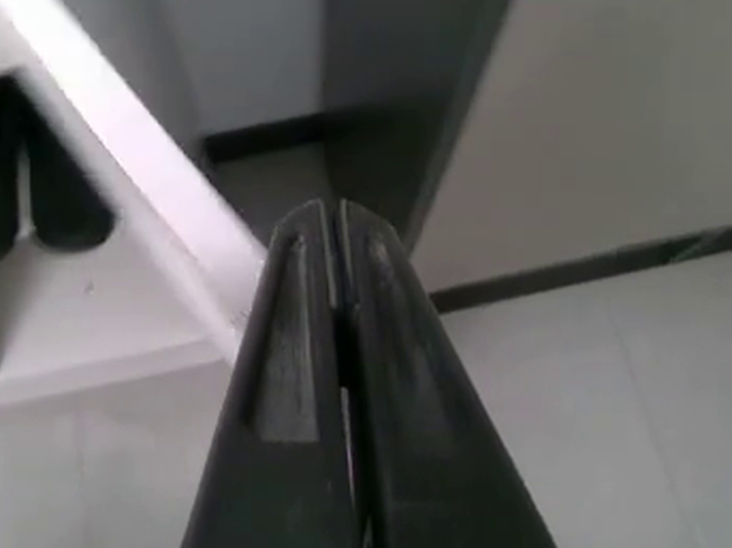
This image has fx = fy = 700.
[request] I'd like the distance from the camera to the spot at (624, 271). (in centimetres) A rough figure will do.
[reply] 101 centimetres
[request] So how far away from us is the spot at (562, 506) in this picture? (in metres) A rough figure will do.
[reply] 0.95 metres
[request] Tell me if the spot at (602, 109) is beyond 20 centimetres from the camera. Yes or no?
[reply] yes
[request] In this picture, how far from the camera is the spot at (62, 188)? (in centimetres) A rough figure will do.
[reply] 57 centimetres
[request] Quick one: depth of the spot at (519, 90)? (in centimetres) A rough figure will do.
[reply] 38 centimetres
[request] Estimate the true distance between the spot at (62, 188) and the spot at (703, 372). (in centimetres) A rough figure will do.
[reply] 86 centimetres
